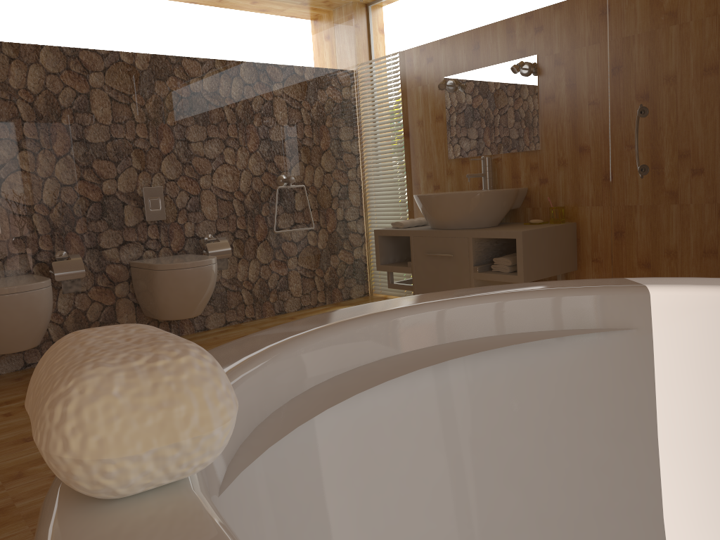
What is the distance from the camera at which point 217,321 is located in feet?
13.2

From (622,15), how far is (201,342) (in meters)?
2.73

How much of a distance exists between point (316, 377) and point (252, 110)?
3.70m

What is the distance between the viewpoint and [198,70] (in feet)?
12.7

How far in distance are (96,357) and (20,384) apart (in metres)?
3.19

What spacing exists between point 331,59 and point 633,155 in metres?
2.65

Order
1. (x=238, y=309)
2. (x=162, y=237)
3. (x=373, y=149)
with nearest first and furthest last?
(x=162, y=237) < (x=238, y=309) < (x=373, y=149)

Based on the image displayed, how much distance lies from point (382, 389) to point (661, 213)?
2100 mm

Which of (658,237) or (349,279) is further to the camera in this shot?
(349,279)

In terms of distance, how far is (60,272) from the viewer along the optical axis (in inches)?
129

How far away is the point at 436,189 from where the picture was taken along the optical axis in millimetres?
4207

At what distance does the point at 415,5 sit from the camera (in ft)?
14.2

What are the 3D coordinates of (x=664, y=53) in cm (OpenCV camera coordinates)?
(116, -82, 237)

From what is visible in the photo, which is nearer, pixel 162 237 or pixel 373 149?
pixel 162 237

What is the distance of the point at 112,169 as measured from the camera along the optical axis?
356 cm

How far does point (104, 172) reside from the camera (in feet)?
11.6

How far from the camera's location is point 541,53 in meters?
3.46

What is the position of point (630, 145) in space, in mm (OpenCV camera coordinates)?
(1049, -484, 2418)

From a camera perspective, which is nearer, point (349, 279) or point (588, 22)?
point (588, 22)

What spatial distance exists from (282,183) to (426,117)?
3.52 feet

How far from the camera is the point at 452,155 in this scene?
4.05m

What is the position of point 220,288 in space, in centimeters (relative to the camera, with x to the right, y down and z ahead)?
(-90, 12, 404)

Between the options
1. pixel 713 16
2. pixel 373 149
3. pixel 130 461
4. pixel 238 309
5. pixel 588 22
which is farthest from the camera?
pixel 373 149
